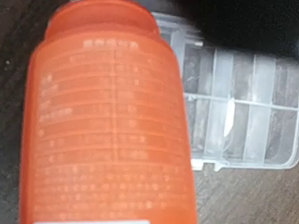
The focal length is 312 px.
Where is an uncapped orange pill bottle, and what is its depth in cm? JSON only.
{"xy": [107, 157], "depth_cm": 7.0}
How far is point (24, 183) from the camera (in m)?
0.08
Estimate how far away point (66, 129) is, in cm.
7.4
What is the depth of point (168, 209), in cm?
7.0
